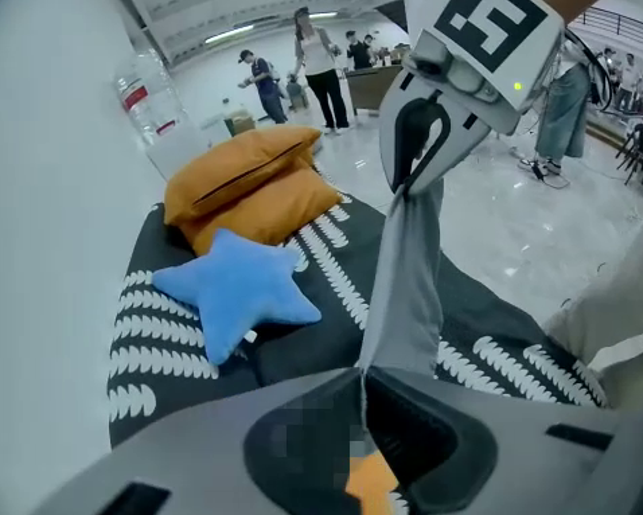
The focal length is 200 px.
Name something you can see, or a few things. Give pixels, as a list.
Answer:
- shorts [408, 279]

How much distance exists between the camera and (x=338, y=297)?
1.722 feet

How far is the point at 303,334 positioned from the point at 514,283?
106.0 cm

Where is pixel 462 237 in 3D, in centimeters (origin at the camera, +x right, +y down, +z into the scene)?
(83.3, -13.1, 103.2)

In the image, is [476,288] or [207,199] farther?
[207,199]

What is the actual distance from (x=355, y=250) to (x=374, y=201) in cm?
104.6

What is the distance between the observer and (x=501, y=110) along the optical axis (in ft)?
0.306

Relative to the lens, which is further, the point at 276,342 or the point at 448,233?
the point at 448,233

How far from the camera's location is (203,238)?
0.659 meters

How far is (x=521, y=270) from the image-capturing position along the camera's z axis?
0.768m

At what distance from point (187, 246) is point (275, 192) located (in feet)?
1.151

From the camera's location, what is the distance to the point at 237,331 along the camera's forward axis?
0.399 m

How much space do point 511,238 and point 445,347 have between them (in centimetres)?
110.3

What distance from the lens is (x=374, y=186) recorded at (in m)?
1.653

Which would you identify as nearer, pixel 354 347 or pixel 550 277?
pixel 354 347

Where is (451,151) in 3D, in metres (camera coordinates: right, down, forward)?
(0.108, -0.095, 0.142)

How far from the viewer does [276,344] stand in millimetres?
499

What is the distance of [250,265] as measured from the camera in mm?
498
